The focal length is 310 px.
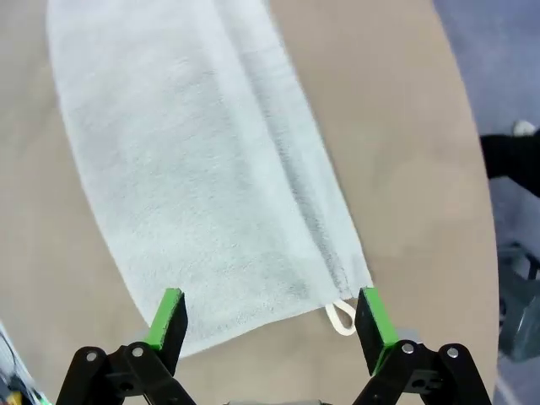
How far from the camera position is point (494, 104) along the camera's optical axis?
935mm

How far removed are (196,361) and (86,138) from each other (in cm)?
21.7

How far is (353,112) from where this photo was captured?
0.194 m

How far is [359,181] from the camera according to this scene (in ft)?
0.663

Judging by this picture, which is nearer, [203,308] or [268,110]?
[268,110]

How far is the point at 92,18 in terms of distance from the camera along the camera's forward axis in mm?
204

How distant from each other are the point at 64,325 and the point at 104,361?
0.254 meters

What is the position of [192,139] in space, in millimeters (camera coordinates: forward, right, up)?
(211, -56, 50)

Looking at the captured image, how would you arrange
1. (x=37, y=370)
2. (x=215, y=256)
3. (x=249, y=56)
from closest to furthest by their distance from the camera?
(x=249, y=56) → (x=215, y=256) → (x=37, y=370)

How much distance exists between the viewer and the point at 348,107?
19.4cm

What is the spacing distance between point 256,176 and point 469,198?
0.518 ft

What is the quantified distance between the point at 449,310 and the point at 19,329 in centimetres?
49.3

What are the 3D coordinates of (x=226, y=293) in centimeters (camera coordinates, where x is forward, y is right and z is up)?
(22.9, -3.5, -6.4)

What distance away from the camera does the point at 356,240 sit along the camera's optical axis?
20.9cm

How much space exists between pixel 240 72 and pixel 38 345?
15.67 inches

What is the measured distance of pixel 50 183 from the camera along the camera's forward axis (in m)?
0.236

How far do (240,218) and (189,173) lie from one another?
50 millimetres

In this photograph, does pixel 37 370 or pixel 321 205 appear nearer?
pixel 321 205

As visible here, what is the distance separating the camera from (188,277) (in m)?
0.230

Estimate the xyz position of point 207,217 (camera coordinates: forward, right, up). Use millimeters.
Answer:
(220, -47, -5)

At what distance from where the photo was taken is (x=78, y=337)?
26.4 centimetres

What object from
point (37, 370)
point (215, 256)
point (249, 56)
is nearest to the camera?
point (249, 56)

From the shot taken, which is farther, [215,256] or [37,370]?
[37,370]
